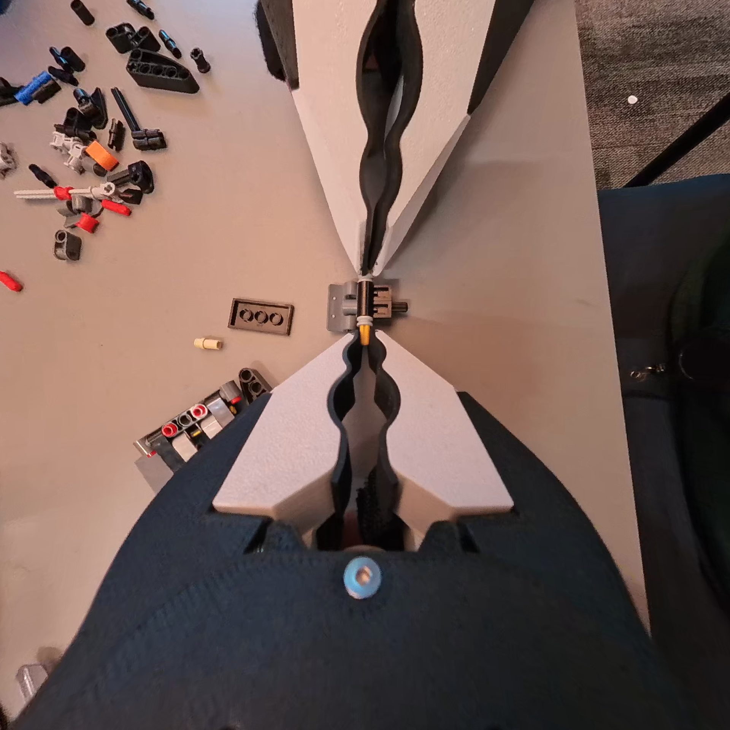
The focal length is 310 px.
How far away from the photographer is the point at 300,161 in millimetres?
167

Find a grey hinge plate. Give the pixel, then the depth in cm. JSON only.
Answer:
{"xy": [338, 307], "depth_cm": 15.2}

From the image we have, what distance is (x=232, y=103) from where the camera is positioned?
174mm

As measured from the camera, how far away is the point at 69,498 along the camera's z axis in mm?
157

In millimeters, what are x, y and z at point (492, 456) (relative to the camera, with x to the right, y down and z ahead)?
(31, 22, 74)

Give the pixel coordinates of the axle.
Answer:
(364, 334)

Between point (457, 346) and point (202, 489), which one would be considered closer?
point (202, 489)

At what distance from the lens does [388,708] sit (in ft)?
0.12

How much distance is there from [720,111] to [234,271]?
68.8 cm

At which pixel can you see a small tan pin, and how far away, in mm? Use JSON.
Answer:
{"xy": [208, 343], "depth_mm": 155}

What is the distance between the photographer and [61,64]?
0.18 meters

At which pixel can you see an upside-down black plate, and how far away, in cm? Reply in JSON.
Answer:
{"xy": [261, 316], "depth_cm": 15.9}

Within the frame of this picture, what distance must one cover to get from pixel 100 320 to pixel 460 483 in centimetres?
19.9

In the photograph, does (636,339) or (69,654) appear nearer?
(69,654)

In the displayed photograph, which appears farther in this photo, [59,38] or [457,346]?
[59,38]

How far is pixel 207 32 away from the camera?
0.591 ft

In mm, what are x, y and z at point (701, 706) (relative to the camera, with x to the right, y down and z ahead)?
(186, 188, 169)

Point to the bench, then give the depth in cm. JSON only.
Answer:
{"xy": [494, 245], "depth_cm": 15.4}

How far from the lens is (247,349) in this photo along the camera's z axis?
159 millimetres

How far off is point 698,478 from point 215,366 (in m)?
0.27

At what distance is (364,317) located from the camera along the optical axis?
137mm

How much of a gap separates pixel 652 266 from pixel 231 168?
0.985 ft
